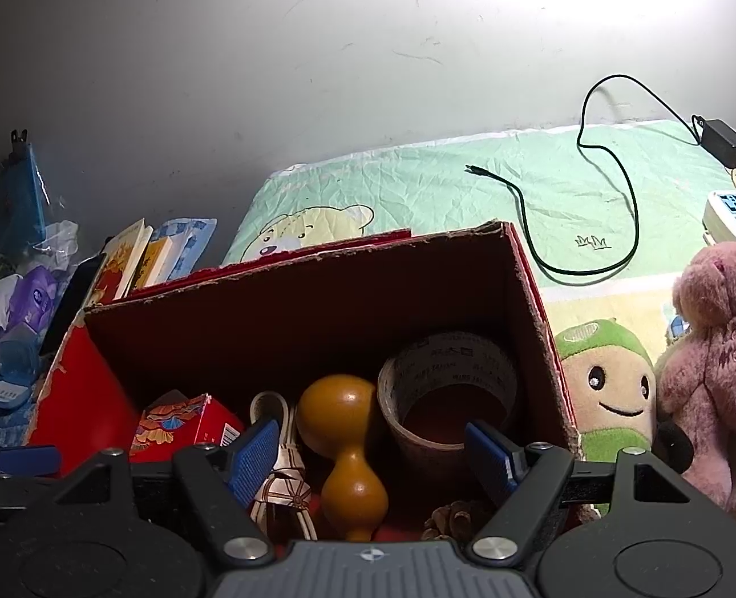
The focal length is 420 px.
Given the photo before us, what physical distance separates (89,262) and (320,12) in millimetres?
478

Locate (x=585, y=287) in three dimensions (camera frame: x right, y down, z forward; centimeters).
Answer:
(18.4, -1.1, 32.7)

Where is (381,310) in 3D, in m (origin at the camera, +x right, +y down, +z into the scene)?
(0.008, 0.006, 0.251)

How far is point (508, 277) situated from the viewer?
0.214 metres

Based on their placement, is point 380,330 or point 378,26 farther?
point 378,26

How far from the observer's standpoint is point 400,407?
27.2cm

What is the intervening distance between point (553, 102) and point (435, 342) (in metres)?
0.448

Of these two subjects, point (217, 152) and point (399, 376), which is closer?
point (399, 376)

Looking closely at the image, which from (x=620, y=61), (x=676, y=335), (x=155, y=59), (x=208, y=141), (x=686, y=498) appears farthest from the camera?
(x=208, y=141)

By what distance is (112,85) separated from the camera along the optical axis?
1.721 ft

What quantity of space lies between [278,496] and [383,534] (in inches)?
2.68

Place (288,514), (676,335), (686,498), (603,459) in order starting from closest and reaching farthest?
1. (686,498)
2. (603,459)
3. (288,514)
4. (676,335)

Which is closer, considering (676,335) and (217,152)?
(676,335)

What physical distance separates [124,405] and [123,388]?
13 mm

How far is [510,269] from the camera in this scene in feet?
0.669

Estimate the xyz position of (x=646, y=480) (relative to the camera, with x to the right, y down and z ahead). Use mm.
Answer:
(61, 39, 72)

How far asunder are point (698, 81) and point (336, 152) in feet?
1.884

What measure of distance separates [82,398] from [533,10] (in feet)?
2.059

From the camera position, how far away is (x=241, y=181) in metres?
0.651

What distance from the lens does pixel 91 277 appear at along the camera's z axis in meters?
0.505

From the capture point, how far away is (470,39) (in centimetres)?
46.7

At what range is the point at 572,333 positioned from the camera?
0.741ft

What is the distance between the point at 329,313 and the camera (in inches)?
10.01
